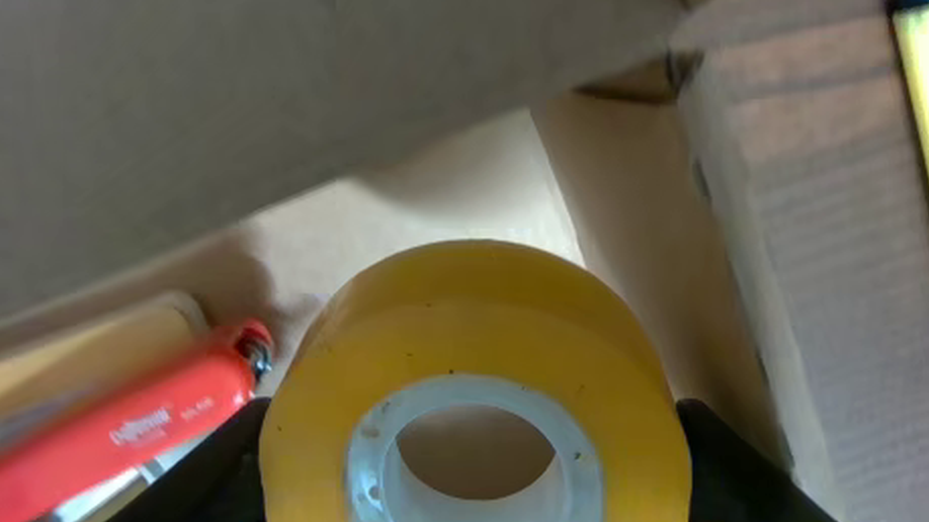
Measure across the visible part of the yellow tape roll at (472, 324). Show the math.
Physical size ≈ 4.8 cm
Edges: (272, 403), (672, 403)
Apparent size = 672 − 272 = 400 px
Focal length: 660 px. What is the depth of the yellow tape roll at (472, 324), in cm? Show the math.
Depth = focal length × physical size / apparent size = 660 × 4.8 / 400 = 7.9 cm
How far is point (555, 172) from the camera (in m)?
0.157
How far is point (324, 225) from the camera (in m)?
0.158
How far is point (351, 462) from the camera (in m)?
0.080
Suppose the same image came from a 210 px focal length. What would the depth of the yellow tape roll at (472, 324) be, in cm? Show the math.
Depth = focal length × physical size / apparent size = 210 × 4.8 / 400 = 2.5 cm
